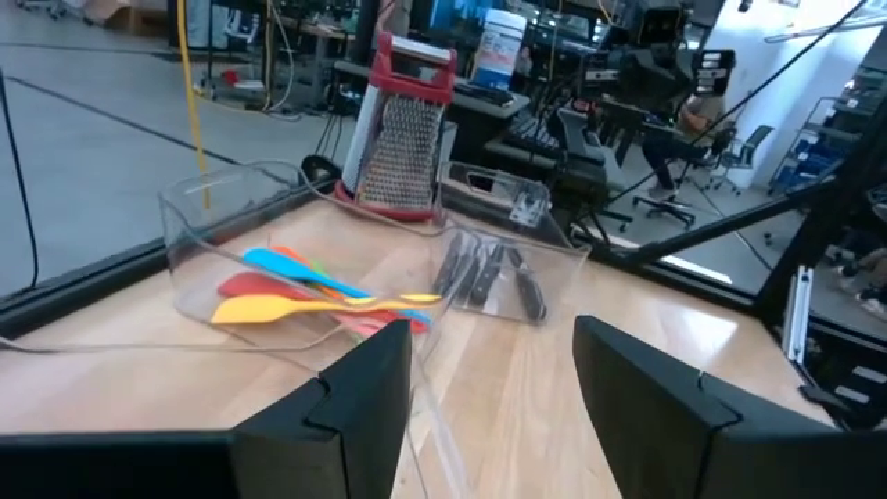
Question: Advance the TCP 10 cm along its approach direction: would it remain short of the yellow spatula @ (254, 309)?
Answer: Yes

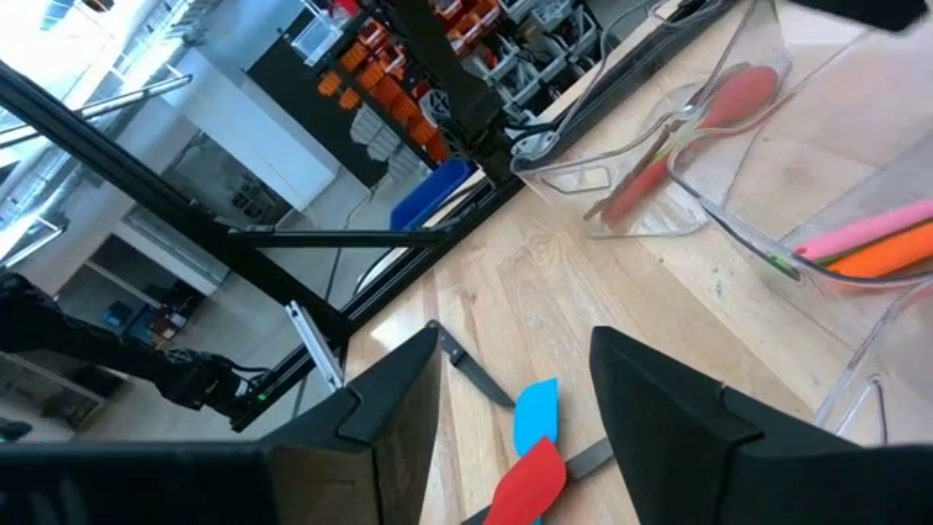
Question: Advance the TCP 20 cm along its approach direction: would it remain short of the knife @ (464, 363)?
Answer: Yes

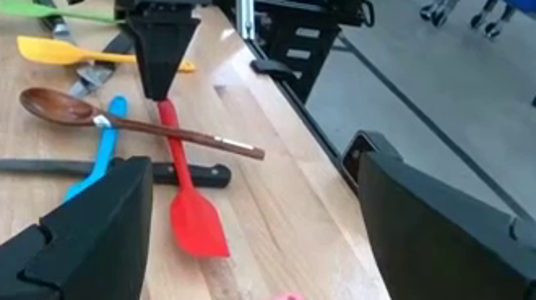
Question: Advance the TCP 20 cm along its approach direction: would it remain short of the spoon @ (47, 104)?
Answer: Yes

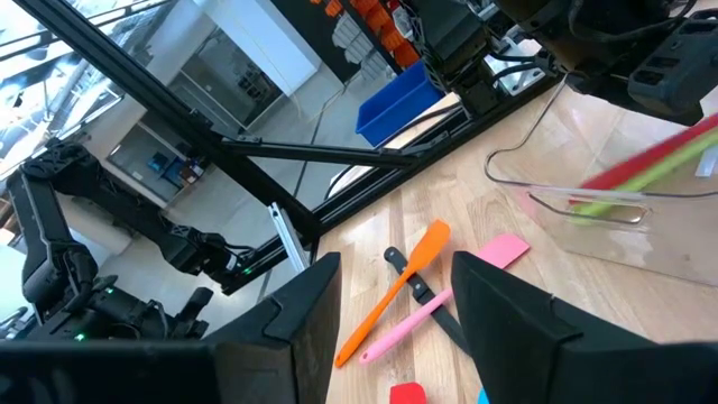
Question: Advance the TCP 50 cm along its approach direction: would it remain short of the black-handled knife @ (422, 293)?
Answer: No

